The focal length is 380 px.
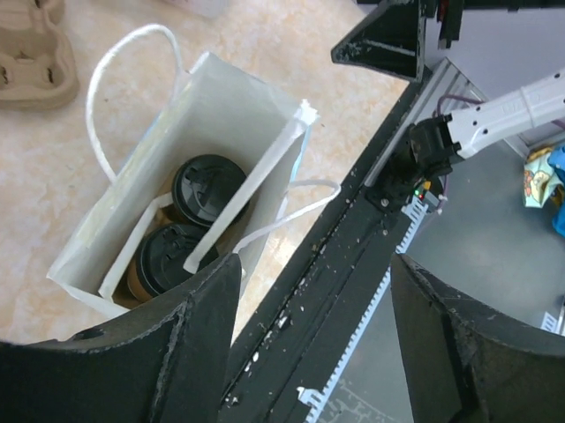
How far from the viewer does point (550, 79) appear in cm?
46.1

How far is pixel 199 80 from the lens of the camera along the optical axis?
13.34 inches

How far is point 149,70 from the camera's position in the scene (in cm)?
58.7

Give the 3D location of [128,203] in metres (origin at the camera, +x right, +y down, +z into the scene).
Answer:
(-0.147, -0.008, 0.380)

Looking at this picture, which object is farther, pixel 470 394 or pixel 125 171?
pixel 125 171

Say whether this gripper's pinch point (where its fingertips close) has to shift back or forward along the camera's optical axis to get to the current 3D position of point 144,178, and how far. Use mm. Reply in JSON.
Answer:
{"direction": "forward", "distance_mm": 231}

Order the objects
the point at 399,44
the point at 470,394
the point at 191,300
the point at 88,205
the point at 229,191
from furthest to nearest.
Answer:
the point at 88,205 > the point at 229,191 > the point at 399,44 > the point at 191,300 > the point at 470,394

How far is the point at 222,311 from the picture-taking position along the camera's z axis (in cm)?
12.2

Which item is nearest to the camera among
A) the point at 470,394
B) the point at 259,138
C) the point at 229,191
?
the point at 470,394

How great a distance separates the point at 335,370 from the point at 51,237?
0.423 meters

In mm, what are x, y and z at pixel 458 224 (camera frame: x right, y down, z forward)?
(341, 25, 710)

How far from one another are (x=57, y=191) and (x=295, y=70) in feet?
1.371

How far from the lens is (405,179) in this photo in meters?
0.653

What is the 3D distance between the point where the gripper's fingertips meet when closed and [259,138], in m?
0.280

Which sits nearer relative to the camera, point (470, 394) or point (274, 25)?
point (470, 394)

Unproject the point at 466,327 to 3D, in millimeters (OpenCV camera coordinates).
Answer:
(37, 23, 74)

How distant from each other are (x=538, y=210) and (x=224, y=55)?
727 millimetres

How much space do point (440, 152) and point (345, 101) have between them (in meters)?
0.220

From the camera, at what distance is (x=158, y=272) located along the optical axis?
0.396 meters

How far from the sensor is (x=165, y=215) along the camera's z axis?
0.495m

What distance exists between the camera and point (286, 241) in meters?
0.593

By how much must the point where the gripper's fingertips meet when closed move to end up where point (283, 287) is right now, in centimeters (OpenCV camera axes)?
(-0.9, 9.5, 42.7)

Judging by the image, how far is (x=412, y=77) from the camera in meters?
0.296

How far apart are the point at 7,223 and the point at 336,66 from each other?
0.566 m

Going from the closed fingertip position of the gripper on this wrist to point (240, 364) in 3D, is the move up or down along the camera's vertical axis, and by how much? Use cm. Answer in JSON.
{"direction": "down", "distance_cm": 19.1}

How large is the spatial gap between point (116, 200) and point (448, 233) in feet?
1.928

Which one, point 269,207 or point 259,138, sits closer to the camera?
point 269,207
